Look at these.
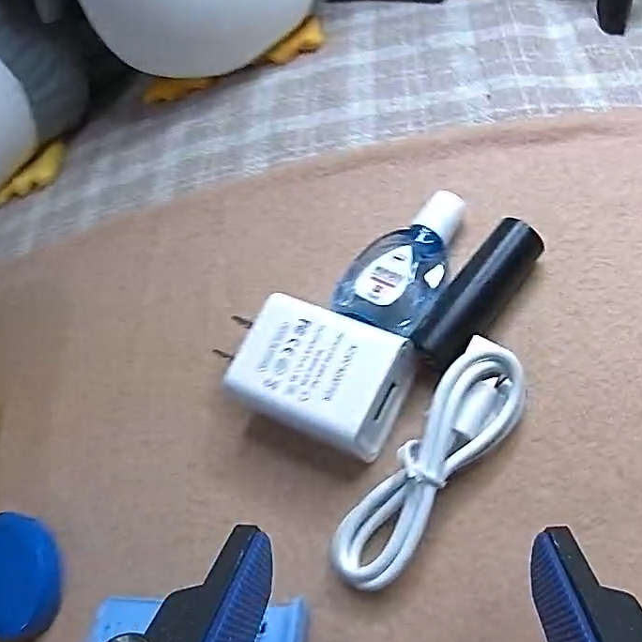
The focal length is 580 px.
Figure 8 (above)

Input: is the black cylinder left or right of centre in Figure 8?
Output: right
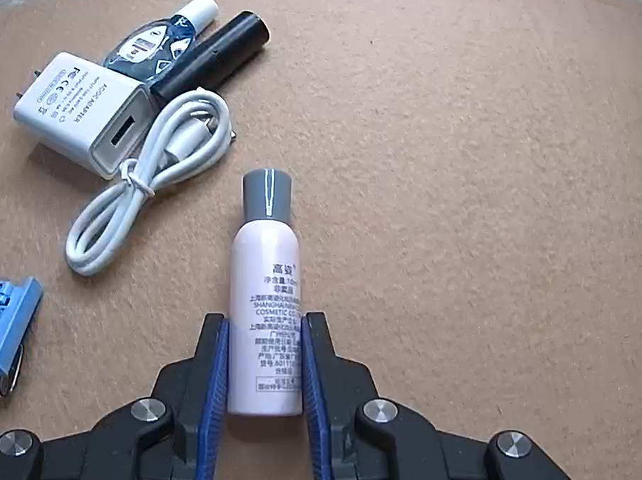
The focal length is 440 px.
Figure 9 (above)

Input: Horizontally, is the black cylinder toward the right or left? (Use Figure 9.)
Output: left
